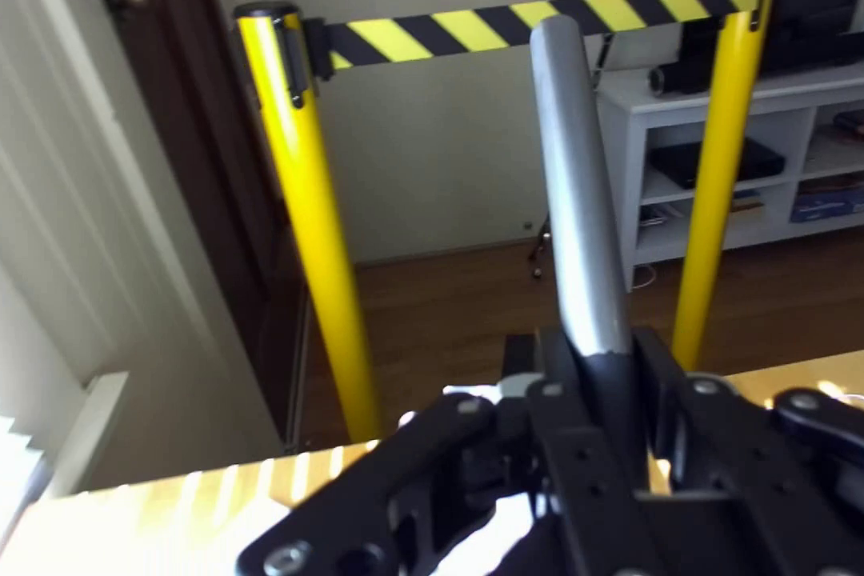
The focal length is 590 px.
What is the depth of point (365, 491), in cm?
9.5
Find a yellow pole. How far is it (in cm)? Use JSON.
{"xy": [739, 46], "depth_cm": 86.0}
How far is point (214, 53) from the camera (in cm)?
141.3
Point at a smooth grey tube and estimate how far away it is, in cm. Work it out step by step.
Pixel: (582, 225)
Edges: (547, 190), (608, 182)
Apparent size = √((608 − 547)² + (190 − 182)²) = 62 px
True size ≈ 1.7 cm
Depth = focal length × true size ÷ apparent size = 590 × 1.7 ÷ 62 = 16.2 cm
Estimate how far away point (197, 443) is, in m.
0.865
